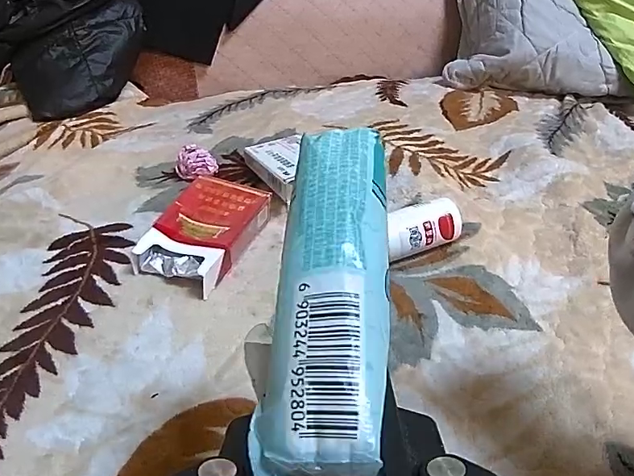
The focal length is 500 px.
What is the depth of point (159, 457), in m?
0.184
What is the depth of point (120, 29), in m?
0.516
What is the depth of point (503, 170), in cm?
42.7
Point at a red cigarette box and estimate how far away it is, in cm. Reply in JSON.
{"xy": [206, 225], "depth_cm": 30.2}
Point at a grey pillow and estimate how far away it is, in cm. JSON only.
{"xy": [528, 15], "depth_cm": 58.5}
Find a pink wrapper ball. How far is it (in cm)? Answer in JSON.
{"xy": [196, 162], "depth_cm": 38.1}
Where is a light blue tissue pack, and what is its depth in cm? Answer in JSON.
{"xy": [335, 298], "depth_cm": 8.5}
